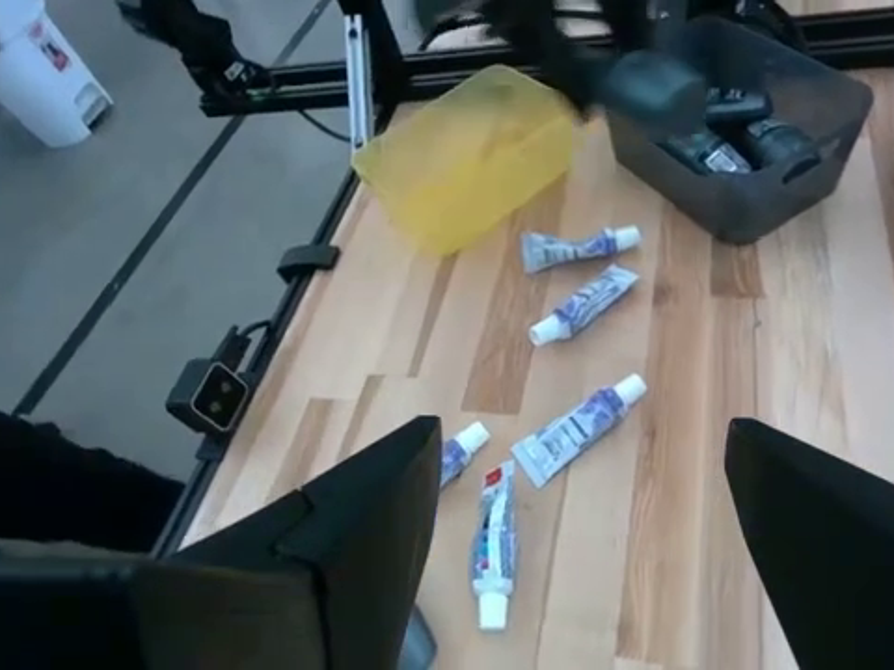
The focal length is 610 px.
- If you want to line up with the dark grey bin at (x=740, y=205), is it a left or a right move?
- Should be right.
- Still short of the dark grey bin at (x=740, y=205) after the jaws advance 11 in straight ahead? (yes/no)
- yes
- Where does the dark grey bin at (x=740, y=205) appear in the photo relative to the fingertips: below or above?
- In the photo, the dark grey bin at (x=740, y=205) is above the fingertips.
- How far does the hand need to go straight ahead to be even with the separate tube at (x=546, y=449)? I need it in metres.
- Roughly 0.27 m.
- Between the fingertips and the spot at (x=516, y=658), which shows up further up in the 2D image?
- In the 2D image, the fingertips appear further up.
